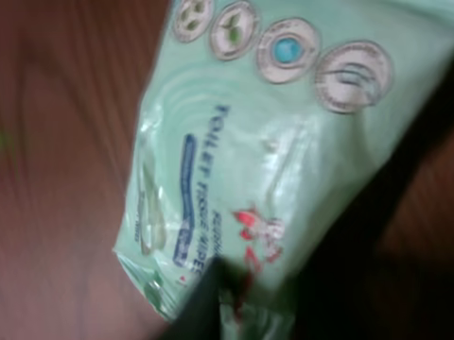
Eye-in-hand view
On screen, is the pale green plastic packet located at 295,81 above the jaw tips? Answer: yes
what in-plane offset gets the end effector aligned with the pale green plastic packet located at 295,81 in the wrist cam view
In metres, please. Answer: right: 0.010 m; up: 0.060 m
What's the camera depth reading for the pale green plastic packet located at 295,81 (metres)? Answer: 0.071 m
